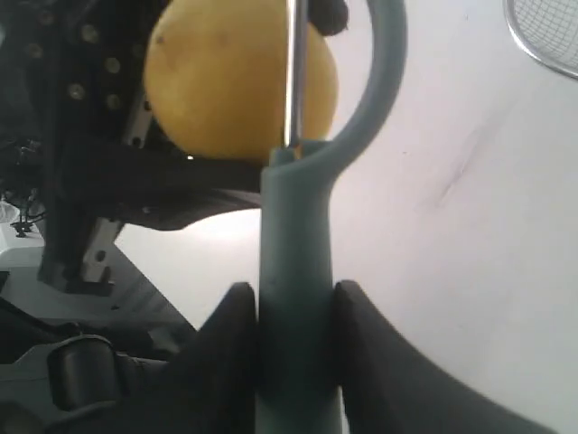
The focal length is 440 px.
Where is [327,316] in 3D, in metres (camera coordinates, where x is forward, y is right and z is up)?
(0.104, 0.009, -0.028)

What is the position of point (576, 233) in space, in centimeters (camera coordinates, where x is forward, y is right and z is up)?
(29.1, 18.7, -2.4)

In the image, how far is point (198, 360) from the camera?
3.19 inches

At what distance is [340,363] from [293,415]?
0.59 inches

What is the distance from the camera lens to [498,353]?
29.9cm

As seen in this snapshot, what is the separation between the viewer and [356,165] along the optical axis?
0.453 metres

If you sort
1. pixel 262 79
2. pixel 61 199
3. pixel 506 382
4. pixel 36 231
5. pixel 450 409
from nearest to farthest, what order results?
pixel 450 409
pixel 262 79
pixel 61 199
pixel 506 382
pixel 36 231

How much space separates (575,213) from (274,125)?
0.252 m

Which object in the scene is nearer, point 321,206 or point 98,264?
point 321,206

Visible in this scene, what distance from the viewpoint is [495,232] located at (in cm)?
32.8

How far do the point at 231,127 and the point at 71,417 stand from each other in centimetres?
33.2

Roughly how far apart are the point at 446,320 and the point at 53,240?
0.274 metres

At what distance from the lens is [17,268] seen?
132.1cm

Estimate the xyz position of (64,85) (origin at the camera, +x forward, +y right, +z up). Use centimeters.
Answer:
(16.1, -8.0, 4.0)

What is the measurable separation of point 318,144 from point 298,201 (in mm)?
17

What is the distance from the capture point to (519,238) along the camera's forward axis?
31.5 cm

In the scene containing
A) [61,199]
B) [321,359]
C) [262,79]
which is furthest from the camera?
[61,199]

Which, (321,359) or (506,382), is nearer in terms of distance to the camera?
(321,359)

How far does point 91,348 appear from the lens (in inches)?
16.51

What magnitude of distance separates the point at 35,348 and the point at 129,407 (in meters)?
0.412

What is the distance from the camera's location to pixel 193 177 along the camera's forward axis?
0.479 ft

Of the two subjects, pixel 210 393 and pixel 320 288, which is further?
pixel 320 288

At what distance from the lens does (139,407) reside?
0.067m
